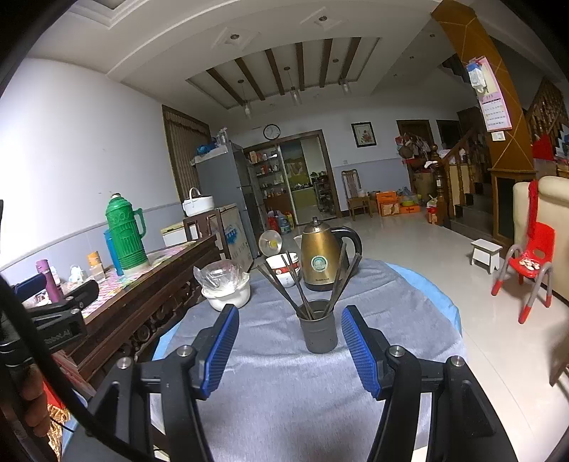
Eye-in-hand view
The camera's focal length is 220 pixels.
**Question:** Do you think the surface at (383, 117) or the cloth-covered counter at pixel (285, 384) is closer to the camera?
**Answer:** Comparing how far the surface at (383, 117) and the cloth-covered counter at pixel (285, 384) are from the camera, the nearer is the cloth-covered counter at pixel (285, 384).

**Question:** Do you think the surface at (173, 138) or the surface at (301, 168) is closer to the camera?
**Answer:** Comparing how far the surface at (173, 138) and the surface at (301, 168) are from the camera, the nearer is the surface at (173, 138).

**Question:** Do you think the surface at (333, 103) or the surface at (174, 84) is closer to the camera?
**Answer:** Comparing how far the surface at (333, 103) and the surface at (174, 84) are from the camera, the nearer is the surface at (174, 84).

**Question:** Do you think the surface at (457, 251) or the surface at (275, 175) is closer to the camera?
**Answer:** Comparing how far the surface at (457, 251) and the surface at (275, 175) are from the camera, the nearer is the surface at (457, 251).

